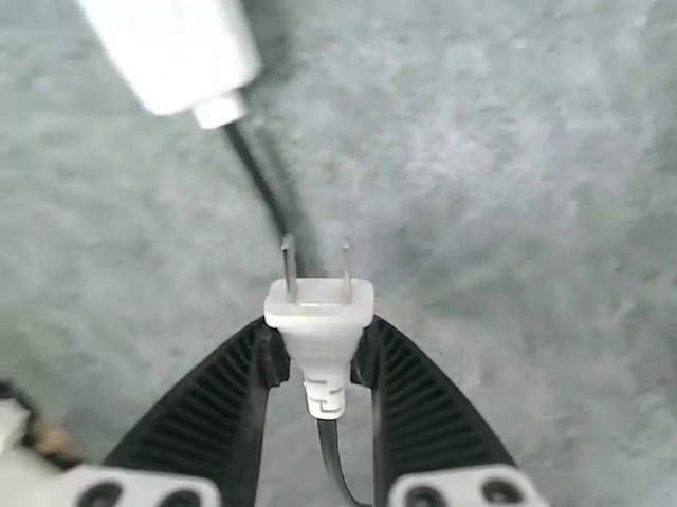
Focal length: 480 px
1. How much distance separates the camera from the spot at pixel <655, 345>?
16.5 cm
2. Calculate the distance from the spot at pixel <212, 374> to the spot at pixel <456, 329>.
9.5 cm
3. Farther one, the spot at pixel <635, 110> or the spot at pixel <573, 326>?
the spot at pixel <573, 326>
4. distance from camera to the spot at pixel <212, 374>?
10.0 cm
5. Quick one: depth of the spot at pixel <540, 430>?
18.8 cm
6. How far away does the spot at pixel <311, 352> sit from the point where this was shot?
12.0 cm
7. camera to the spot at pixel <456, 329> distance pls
16.8 cm
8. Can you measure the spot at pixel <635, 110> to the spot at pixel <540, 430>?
12.3 cm
